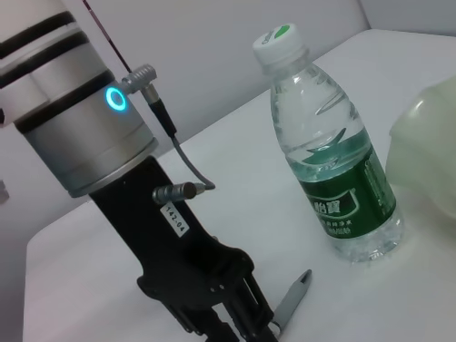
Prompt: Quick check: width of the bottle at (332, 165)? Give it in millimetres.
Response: ~58 mm

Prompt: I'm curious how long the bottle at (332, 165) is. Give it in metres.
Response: ~0.180 m

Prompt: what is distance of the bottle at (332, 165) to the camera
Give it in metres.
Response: ~0.369 m

